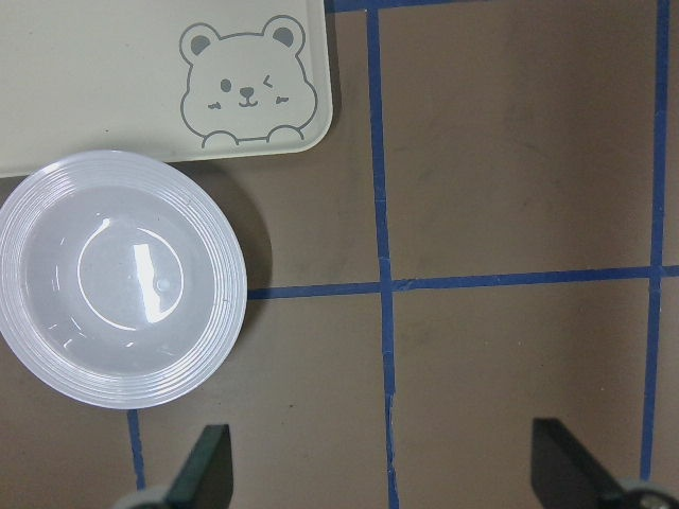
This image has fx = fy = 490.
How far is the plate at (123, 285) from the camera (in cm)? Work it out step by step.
True size ≈ 22.1 cm
Edge pixels: (123, 152), (123, 407)
Size in pixels = 407 − 152 = 255 px
Distance = focal length × true size / size in pixels = 490 × 22.1 / 255 = 42.5 cm
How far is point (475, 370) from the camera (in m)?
0.452
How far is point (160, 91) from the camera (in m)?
0.414
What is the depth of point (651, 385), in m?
0.449
